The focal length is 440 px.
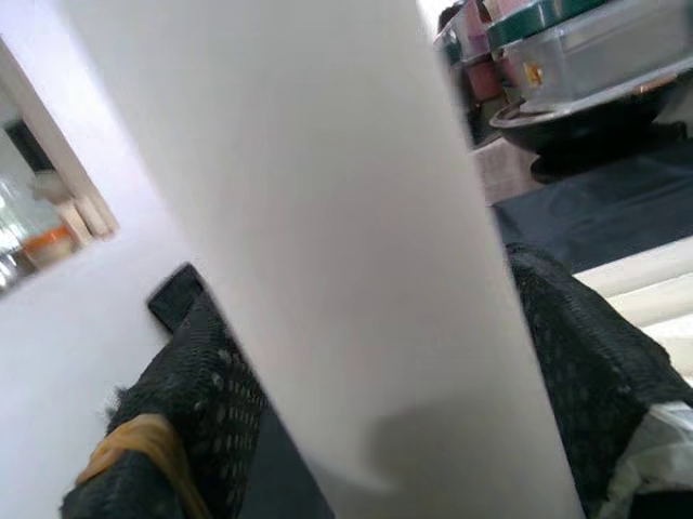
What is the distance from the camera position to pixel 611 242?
393 mm

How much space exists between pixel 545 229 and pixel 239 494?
1.494ft

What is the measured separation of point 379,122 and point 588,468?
0.06 metres

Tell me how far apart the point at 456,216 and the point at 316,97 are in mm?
26

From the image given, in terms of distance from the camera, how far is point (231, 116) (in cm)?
6.5

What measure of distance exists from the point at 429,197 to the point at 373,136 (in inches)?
0.45

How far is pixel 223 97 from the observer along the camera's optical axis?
6.4 cm

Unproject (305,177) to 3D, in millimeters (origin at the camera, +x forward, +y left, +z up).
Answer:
(62, 6, 11)

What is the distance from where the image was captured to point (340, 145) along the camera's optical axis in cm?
6.1

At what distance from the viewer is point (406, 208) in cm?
6.1

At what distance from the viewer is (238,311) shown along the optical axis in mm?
60

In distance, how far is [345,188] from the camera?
61 mm

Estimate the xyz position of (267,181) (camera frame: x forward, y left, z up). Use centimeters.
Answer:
(6.4, 1.1, 1.1)

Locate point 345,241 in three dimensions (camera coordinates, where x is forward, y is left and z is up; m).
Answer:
(0.061, 0.000, 0.002)

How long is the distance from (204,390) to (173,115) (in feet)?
0.13

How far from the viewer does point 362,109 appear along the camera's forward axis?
0.06 metres

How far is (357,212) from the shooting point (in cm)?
6.1

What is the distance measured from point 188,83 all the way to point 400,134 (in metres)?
0.03
